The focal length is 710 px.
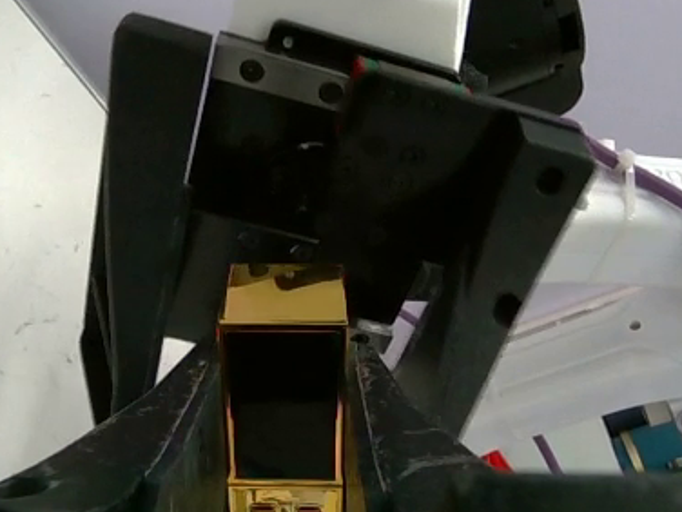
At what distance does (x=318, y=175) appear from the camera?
0.609ft

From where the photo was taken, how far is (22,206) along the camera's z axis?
43.1 cm

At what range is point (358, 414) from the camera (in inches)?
4.03

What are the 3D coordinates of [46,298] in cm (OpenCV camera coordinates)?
(-17.6, 2.6, 41.8)

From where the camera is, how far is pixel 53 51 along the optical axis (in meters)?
0.53

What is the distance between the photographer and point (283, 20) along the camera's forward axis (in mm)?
172

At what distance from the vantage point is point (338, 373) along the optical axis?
0.13 meters

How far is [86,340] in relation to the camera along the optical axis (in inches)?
8.16

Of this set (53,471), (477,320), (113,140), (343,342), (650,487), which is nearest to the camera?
(650,487)

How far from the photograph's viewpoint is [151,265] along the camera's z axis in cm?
16.1

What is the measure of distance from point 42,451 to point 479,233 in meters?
0.29

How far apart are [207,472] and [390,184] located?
98 mm

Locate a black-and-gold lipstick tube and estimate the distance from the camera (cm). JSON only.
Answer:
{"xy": [285, 462], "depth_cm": 13.7}

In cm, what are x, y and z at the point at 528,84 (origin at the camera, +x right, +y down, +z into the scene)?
(6.5, -5.9, 25.1)

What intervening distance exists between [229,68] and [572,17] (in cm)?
12.4

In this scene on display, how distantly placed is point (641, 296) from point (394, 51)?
309 mm

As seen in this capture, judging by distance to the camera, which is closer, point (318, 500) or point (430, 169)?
point (318, 500)

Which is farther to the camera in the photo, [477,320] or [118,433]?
[477,320]
